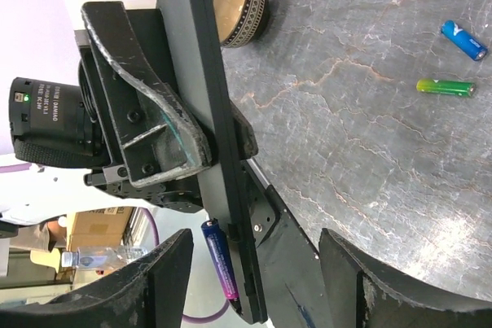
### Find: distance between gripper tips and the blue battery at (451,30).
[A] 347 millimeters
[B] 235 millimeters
B

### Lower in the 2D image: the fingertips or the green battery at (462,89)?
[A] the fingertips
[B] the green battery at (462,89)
A

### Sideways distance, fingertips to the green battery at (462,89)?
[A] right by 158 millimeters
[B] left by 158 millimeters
A

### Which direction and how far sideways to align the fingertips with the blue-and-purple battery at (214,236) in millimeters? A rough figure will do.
Left by 19 millimeters

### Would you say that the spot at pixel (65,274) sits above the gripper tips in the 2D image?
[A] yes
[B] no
B

